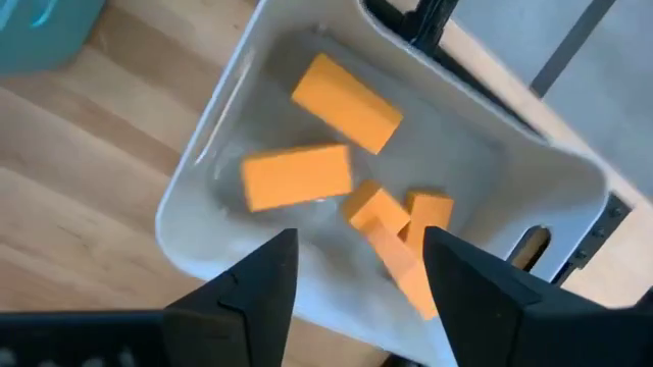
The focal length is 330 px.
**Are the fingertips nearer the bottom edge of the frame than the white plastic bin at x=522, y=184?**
yes

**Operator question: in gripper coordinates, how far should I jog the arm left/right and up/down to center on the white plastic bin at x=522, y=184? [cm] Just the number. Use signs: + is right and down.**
11.8, 2.2

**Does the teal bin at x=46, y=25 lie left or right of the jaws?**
left

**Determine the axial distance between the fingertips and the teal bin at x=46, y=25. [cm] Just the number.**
5.7

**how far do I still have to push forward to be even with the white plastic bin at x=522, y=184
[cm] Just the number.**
11.4

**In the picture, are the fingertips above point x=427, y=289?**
yes

